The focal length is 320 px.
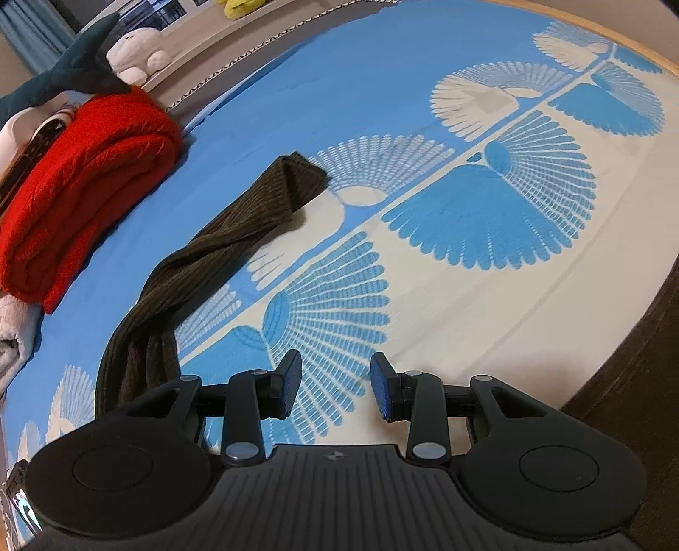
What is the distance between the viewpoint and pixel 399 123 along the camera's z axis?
1.257 feet

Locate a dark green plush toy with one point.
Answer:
(72, 67)

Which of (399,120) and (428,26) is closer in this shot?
(399,120)

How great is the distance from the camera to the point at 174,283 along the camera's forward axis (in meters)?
0.336

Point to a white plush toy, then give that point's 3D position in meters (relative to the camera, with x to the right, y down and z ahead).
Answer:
[136,59], at (-0.675, -0.757, 0.708)

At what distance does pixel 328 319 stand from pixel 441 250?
121 mm

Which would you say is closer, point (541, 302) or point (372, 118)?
point (541, 302)

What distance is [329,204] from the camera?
0.358 meters

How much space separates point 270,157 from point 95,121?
431 millimetres

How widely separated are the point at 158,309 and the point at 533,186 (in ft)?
1.426

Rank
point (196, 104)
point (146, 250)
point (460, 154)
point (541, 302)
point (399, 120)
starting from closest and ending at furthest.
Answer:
point (541, 302) → point (460, 154) → point (399, 120) → point (146, 250) → point (196, 104)

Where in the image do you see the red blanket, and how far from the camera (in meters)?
(84, 186), 0.460 meters

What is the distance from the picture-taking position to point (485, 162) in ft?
1.002

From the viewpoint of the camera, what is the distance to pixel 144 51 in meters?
0.710

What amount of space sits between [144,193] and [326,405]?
60.2 centimetres

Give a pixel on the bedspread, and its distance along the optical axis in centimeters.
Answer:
[488,212], 27.8 centimeters

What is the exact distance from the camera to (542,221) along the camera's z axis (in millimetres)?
252

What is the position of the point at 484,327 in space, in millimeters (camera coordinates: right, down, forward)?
(118, 34, 234)

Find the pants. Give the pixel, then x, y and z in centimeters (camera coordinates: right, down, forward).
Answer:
(191,271), at (-16.7, -1.5, 34.2)

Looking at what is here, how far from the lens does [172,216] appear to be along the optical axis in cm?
49.3

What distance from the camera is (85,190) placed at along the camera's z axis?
472mm

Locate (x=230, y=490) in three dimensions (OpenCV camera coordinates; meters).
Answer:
(-0.019, 0.036, 0.045)
